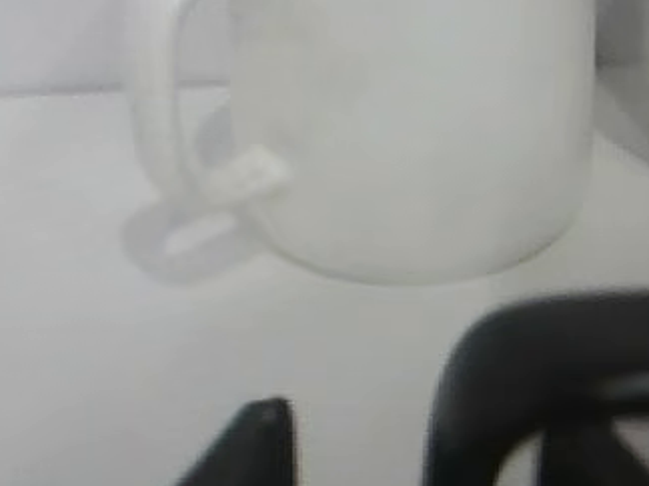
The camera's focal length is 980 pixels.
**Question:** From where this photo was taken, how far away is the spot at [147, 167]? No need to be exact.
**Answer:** 20 cm

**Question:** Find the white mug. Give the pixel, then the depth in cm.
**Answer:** [401, 41], 20 cm

